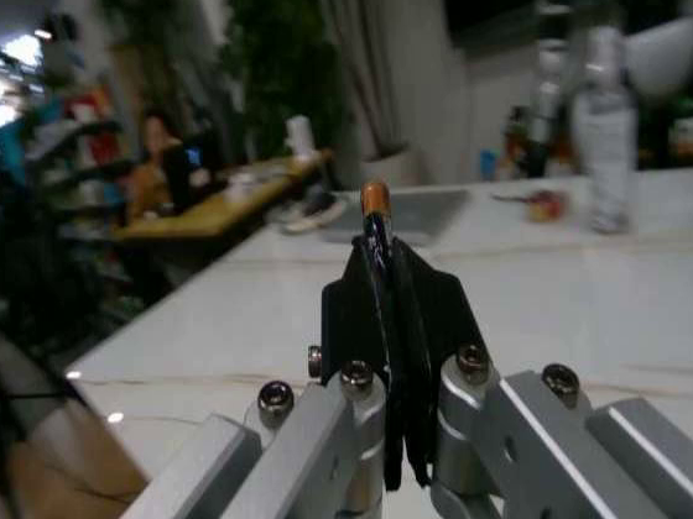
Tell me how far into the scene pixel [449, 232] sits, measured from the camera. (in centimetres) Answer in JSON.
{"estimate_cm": 80.7}
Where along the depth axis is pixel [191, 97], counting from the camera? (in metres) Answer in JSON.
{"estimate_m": 3.765}
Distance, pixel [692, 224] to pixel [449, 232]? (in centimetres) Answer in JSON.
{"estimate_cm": 36.8}
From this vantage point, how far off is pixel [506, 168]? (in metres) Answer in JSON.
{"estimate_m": 2.219}
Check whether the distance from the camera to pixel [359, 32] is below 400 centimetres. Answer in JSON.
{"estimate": true}
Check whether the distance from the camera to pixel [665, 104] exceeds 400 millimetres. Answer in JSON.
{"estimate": true}
